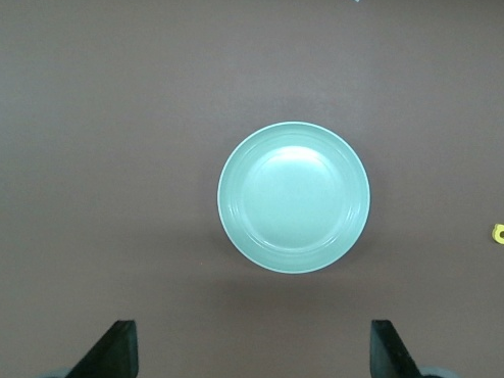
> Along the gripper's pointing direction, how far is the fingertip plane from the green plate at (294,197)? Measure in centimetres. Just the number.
37.1
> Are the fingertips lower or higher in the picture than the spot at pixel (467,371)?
higher
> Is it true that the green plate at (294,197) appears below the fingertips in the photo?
no
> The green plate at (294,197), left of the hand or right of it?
right
